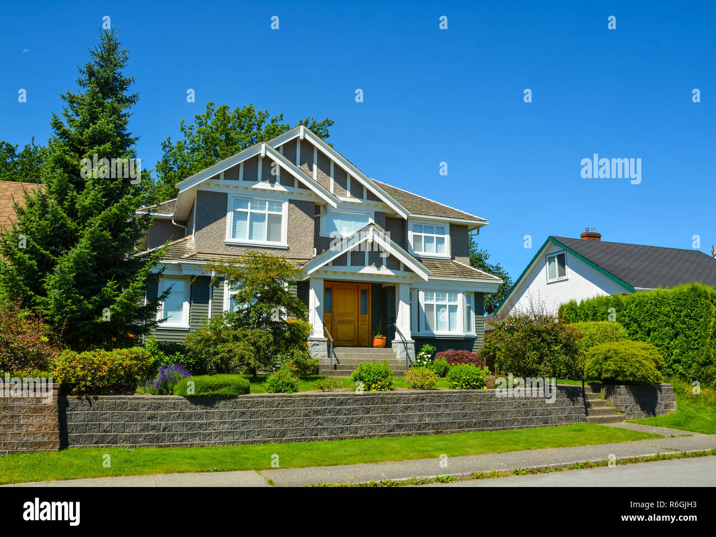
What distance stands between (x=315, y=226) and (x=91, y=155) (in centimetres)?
958

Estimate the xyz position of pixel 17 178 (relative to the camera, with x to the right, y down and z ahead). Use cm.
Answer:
(-2104, -554, 3351)

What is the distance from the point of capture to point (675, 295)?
18.9m

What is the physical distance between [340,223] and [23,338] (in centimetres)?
1315

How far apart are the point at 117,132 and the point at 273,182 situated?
6.99 metres

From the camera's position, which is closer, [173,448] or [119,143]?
[173,448]

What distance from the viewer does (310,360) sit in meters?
15.6

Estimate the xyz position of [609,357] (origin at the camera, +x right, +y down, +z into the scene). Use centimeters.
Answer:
(757, 268, 1624)

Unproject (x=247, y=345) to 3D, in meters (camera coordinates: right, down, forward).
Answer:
(-2.76, 1.93, 13.50)

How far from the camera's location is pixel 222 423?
437 inches

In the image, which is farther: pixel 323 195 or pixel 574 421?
pixel 323 195

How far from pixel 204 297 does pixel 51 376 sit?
30.0 feet

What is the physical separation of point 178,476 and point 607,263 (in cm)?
2276

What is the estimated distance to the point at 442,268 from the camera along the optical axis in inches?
900

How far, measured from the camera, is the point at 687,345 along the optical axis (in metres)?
18.3

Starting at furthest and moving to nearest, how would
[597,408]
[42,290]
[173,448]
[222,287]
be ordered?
[222,287] → [597,408] → [42,290] → [173,448]

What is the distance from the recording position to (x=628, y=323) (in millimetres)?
20229

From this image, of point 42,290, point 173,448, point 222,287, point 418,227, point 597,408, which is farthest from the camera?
point 418,227

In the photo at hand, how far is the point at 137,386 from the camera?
11.6 metres

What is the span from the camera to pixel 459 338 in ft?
72.9

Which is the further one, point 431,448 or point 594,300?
point 594,300

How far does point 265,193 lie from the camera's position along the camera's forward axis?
805 inches
